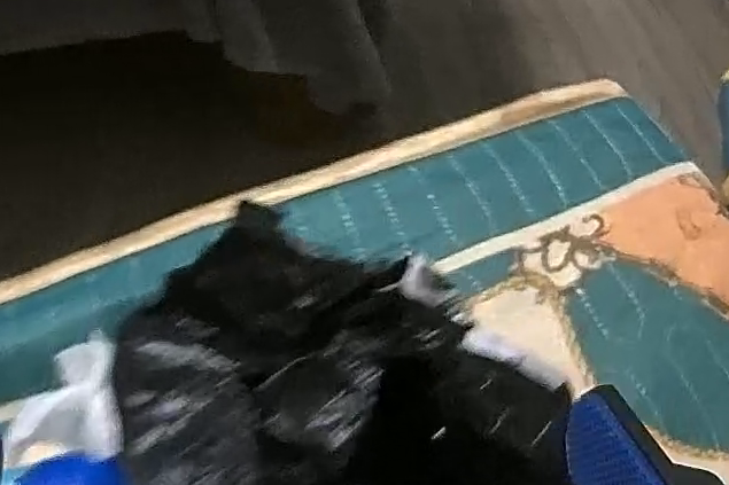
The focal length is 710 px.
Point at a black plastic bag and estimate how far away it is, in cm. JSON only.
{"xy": [322, 450], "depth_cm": 13.8}
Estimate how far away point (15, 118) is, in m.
0.732
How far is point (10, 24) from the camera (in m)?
0.524
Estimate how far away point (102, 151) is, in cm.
68.3
